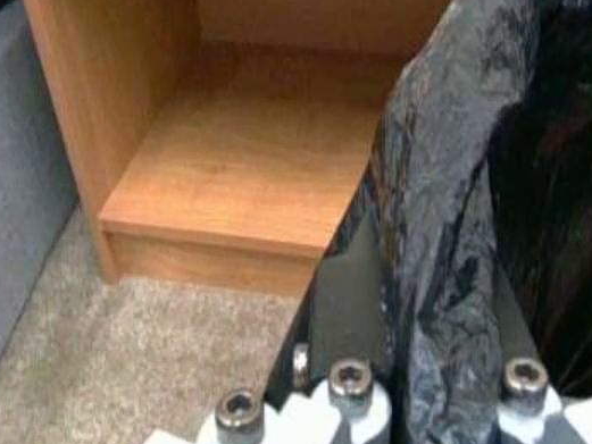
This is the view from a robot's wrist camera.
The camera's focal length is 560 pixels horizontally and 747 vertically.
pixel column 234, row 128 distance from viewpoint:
65.9 cm.
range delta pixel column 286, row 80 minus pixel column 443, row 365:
63.1 cm.
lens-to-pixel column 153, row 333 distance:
57.0 cm.
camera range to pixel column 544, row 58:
14.8 cm.
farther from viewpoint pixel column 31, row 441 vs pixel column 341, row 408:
Pixel column 31, row 441.
